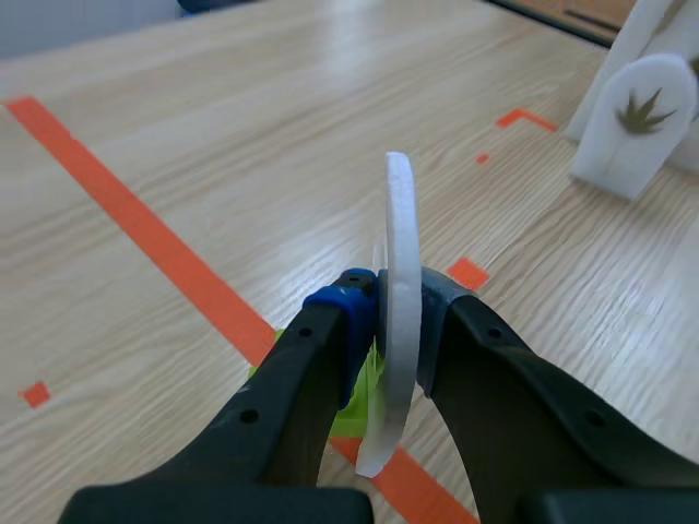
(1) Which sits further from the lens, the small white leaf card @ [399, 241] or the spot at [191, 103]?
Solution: the spot at [191, 103]
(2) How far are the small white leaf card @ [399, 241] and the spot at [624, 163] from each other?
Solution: 26.4 centimeters
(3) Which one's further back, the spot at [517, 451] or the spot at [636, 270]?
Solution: the spot at [636, 270]
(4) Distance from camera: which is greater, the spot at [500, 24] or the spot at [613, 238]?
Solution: the spot at [500, 24]
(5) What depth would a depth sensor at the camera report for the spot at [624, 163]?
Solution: 30.0 centimeters
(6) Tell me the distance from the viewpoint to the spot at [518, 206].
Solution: 29.4 centimeters
